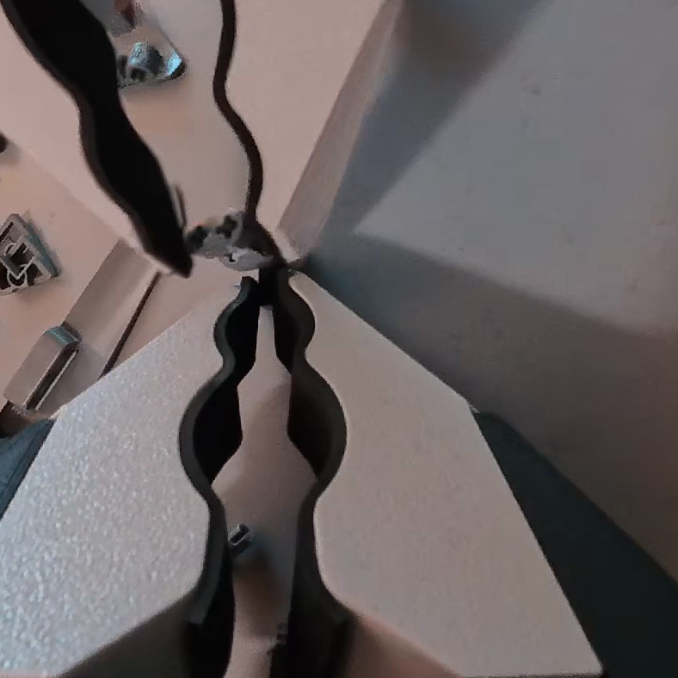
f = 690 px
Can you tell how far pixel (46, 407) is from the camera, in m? 0.173
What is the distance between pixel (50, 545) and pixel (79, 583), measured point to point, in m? 0.007
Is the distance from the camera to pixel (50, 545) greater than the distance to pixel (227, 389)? No
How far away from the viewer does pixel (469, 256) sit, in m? 0.142
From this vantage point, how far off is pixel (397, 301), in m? 0.146
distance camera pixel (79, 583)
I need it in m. 0.068
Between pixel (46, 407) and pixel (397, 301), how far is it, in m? 0.095
